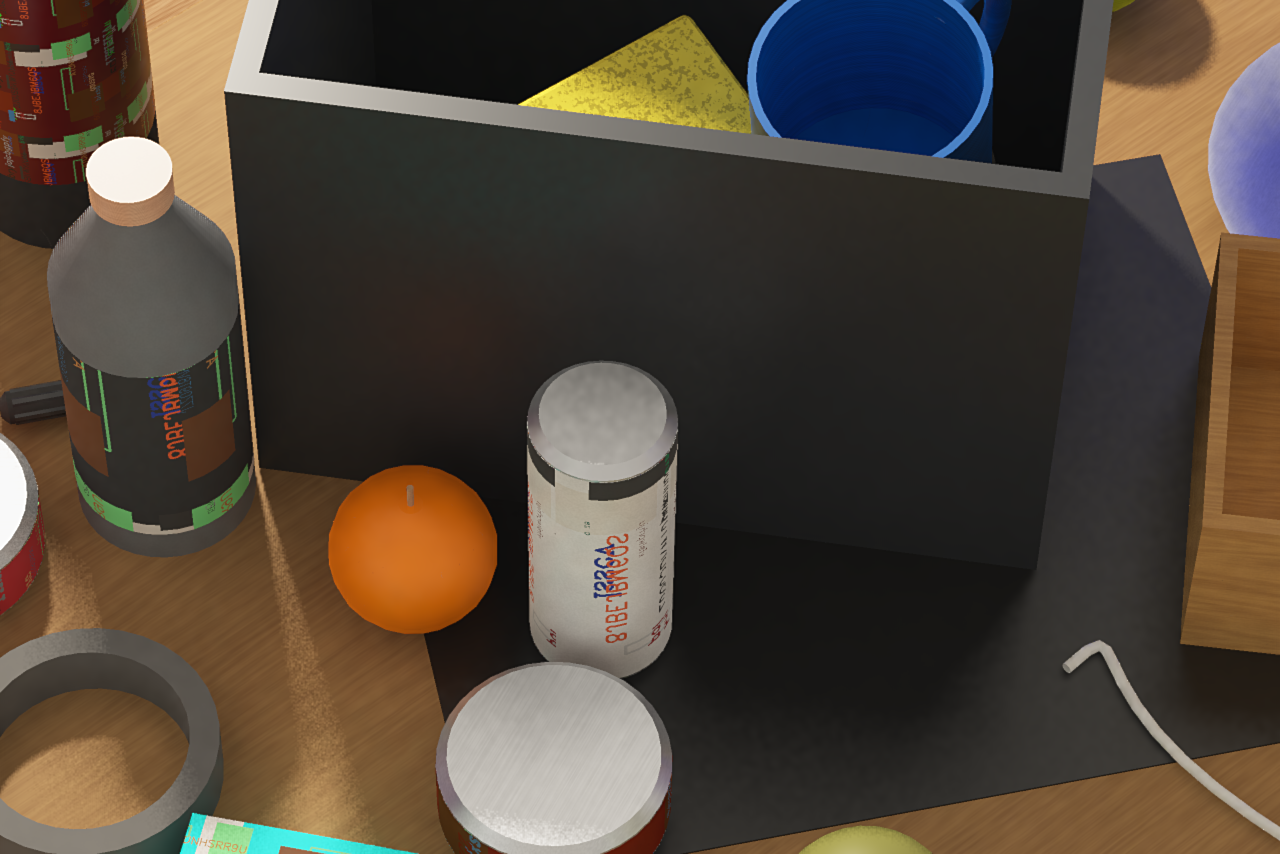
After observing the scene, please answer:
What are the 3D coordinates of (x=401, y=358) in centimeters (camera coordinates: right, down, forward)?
(-8.8, -2.5, 168.1)

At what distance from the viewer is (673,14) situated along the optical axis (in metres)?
1.792

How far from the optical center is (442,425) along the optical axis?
1710 mm

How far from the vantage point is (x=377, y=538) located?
5.462 feet

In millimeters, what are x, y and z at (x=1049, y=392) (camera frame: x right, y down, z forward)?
(147, -12, 1638)

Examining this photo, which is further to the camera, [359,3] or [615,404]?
[359,3]

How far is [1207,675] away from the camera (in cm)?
169.8

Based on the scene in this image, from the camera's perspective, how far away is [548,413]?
1600 millimetres

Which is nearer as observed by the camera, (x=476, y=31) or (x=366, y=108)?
(x=366, y=108)

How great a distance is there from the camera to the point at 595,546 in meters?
1.619

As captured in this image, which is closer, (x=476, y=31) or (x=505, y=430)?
(x=505, y=430)

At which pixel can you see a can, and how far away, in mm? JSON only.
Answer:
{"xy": [601, 516], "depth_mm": 1604}

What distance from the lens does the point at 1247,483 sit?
1748 mm

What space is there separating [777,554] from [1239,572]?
179 millimetres

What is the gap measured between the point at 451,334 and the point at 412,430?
64mm

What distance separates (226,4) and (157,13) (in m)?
0.912

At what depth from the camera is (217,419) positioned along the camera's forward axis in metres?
1.674

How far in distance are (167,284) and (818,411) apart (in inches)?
9.56
